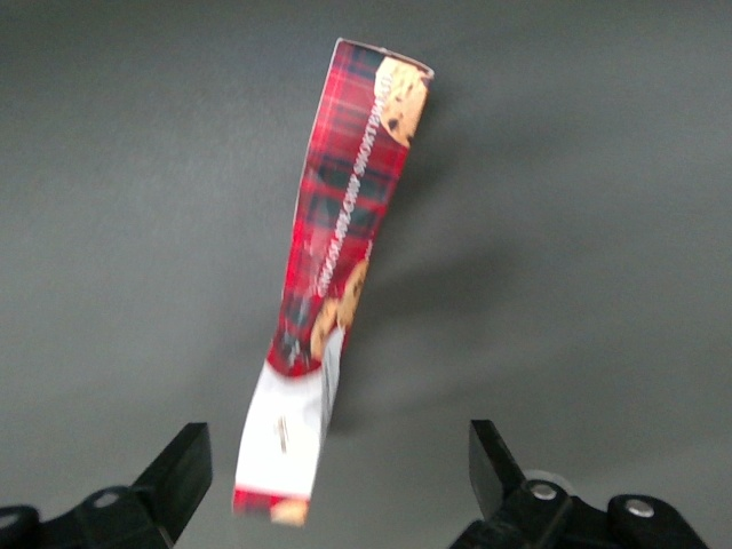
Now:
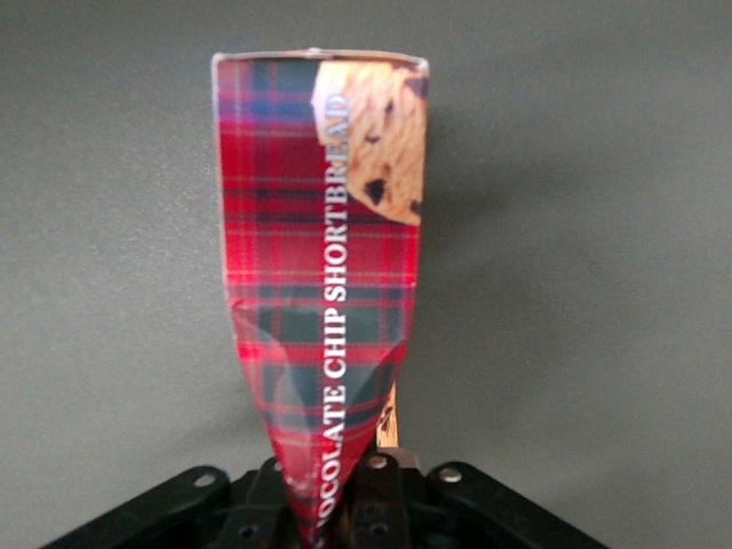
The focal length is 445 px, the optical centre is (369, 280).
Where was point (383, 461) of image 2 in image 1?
on the gripper
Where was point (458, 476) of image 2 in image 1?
on the gripper
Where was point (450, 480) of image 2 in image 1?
on the gripper
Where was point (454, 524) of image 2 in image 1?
on the gripper
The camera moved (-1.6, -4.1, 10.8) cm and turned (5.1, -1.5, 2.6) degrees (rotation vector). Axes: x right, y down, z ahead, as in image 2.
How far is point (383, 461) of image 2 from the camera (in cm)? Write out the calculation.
Same point in image 1: it moves with the camera, so can't triangulate
Depth ≈ 11.6 cm
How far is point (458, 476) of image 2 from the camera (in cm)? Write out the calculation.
Same point in image 1: it moves with the camera, so can't triangulate
Depth ≈ 10.7 cm
